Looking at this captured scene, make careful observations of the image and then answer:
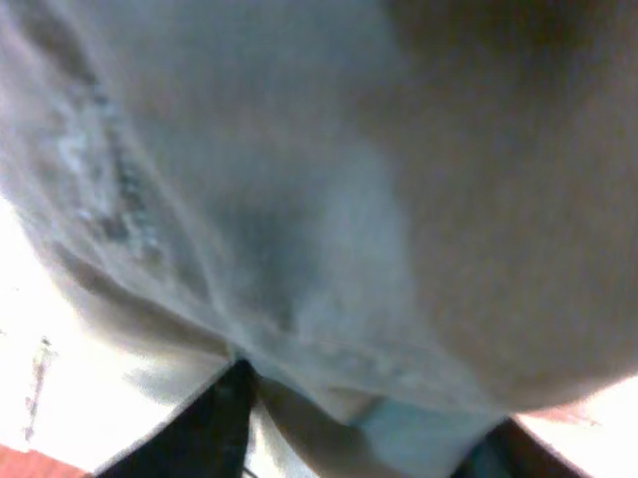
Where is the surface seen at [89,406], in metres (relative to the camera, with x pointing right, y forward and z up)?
(-0.060, 0.116, -0.044)

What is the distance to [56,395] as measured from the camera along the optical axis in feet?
0.387

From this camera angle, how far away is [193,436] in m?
0.063

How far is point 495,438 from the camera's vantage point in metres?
0.061

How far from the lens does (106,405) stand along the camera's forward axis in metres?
0.114

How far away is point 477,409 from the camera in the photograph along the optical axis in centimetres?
7.1

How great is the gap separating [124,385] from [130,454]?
57mm

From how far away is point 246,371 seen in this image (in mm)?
89

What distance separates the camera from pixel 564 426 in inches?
3.42

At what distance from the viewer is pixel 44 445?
4.91 inches

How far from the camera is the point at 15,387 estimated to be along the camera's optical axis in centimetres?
12.1

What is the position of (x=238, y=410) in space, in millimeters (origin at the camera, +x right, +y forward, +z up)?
(-15, 81, -32)

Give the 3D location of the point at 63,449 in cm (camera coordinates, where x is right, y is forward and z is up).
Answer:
(-7.1, 12.4, -5.9)
